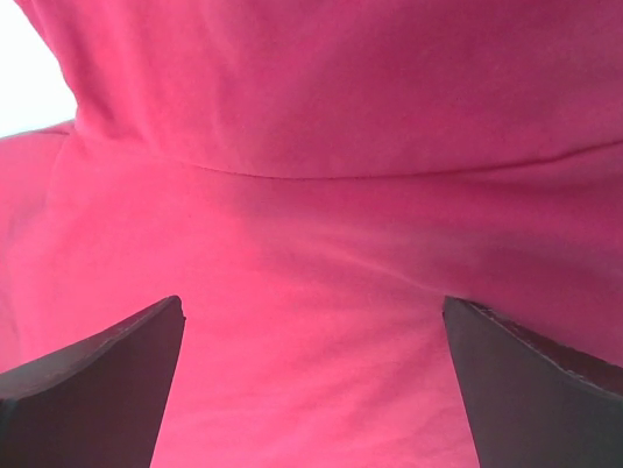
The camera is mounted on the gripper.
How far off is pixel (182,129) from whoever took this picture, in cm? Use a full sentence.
The camera is separated from pixel (182,129) by 17.4 centimetres.
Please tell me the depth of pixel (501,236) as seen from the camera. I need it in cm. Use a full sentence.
The estimated depth of pixel (501,236) from the camera is 13.4 centimetres.
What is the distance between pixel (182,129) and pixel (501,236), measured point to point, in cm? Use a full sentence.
The distance separating pixel (182,129) and pixel (501,236) is roughly 11.9 centimetres.
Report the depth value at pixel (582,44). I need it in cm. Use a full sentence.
From the viewpoint of this photo, pixel (582,44) is 10.9 centimetres away.
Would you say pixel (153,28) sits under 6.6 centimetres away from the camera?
nope
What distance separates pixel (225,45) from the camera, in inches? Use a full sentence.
The camera is separated from pixel (225,45) by 6.0 inches.
